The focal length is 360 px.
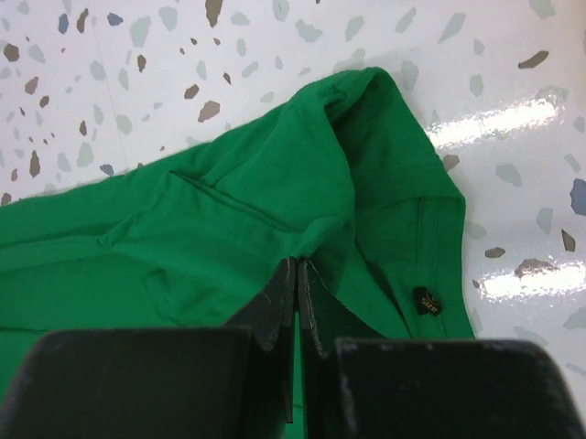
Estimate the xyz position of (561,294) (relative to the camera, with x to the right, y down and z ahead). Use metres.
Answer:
(0.145, 0.038, 0.197)

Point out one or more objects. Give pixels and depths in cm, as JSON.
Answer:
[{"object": "small black label", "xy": [426, 300], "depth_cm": 21.6}]

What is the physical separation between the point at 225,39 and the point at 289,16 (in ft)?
0.160

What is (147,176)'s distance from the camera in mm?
282

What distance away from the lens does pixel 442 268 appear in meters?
0.213

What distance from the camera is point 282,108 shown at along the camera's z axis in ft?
0.756

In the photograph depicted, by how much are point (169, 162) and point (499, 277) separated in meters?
0.237

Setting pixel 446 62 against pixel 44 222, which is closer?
pixel 446 62

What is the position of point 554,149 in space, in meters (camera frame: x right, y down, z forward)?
(0.135, -0.040, 0.189)

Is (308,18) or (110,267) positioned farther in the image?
(110,267)

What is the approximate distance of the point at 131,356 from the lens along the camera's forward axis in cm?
3.2

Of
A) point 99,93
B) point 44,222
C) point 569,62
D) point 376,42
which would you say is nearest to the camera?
point 569,62

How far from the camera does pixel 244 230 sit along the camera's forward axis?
247mm

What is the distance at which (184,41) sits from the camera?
0.851 ft

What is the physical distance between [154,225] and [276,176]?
0.111 meters

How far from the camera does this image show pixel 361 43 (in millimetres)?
217

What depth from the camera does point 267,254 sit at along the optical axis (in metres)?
0.244

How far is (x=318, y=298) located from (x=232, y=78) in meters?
0.201
